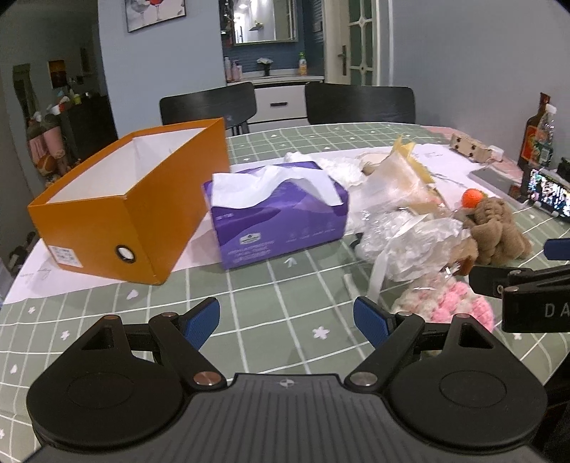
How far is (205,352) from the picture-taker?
0.215m

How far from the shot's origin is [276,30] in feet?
6.049

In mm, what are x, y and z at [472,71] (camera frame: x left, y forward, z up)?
(-660, 639, 605)

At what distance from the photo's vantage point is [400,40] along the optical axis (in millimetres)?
922

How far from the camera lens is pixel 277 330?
0.234m

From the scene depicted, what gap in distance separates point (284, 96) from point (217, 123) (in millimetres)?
1704

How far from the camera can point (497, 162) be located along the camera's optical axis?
0.558 m

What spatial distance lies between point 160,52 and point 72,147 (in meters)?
1.521

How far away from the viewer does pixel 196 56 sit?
143.6cm

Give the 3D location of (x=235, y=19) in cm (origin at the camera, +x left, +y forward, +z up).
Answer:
(45.7, 166.3, 189.1)

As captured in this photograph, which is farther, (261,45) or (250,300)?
(261,45)

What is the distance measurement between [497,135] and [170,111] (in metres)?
1.216

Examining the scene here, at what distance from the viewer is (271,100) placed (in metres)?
1.849

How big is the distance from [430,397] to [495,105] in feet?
3.270

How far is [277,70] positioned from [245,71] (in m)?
0.296

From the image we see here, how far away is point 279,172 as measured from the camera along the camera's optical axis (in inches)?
10.77

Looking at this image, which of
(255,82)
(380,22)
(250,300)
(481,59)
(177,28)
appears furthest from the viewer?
(255,82)

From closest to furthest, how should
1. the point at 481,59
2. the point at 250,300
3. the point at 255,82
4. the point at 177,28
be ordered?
the point at 250,300, the point at 481,59, the point at 177,28, the point at 255,82

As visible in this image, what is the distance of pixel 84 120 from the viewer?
2117 mm

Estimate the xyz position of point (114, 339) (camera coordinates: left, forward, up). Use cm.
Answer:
(5.8, 6.9, -3.3)

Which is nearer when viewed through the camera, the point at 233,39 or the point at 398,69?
the point at 398,69

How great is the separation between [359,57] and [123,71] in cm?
166.0

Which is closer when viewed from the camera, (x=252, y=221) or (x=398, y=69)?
(x=252, y=221)
